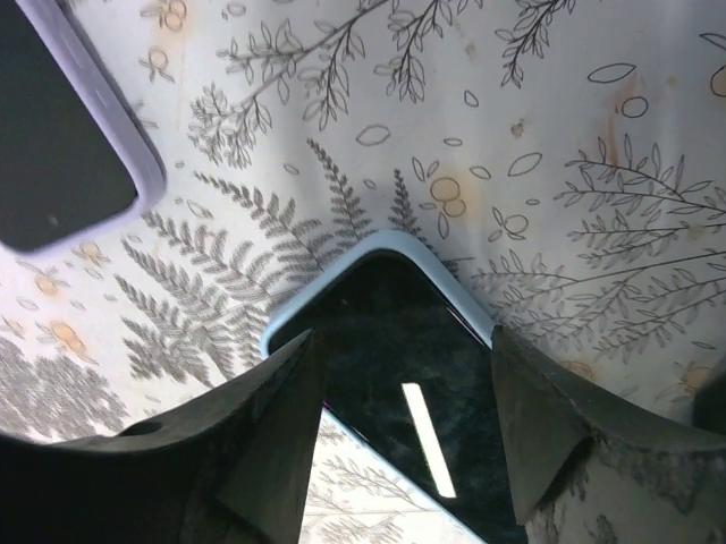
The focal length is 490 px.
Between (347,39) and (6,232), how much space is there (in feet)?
0.469

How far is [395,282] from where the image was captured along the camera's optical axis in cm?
15.4

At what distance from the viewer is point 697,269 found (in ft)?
0.457

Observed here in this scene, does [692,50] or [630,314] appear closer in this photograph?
[692,50]

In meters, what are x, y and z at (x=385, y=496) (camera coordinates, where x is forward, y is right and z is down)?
(0.228, 0.011, 0.106)

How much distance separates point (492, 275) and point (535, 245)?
18 mm

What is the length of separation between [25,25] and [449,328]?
0.150 m

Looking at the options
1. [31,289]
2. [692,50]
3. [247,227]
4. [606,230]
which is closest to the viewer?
[692,50]

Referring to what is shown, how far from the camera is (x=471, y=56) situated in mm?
129

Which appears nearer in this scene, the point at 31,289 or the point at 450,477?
the point at 450,477

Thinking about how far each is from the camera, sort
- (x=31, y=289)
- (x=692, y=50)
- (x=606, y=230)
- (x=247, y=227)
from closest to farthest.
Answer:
1. (x=692, y=50)
2. (x=606, y=230)
3. (x=247, y=227)
4. (x=31, y=289)

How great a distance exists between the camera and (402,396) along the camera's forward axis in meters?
0.177

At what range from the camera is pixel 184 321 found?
205mm

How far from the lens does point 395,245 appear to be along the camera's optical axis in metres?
0.150

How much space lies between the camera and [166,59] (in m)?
0.153

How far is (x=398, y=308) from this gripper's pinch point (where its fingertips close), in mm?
13

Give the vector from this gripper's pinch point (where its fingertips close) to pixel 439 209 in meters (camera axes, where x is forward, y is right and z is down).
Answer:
(0.004, 0.010, -0.040)

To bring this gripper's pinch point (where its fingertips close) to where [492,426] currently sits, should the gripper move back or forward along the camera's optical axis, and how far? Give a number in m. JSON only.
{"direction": "forward", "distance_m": 0.025}

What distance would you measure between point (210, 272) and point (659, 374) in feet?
0.543

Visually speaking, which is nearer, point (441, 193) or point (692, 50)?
point (692, 50)

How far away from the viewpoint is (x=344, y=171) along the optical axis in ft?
0.508

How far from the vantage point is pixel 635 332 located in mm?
154

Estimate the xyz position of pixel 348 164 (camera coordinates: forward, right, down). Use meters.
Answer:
(0.153, -0.004, -0.033)

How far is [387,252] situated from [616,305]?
0.077 m

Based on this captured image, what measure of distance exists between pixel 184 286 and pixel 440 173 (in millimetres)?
109

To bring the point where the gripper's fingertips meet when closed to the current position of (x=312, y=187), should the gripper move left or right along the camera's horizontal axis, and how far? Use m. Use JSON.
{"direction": "left", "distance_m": 0.030}

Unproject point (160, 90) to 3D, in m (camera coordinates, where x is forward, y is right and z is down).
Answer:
(0.158, -0.062, -0.056)
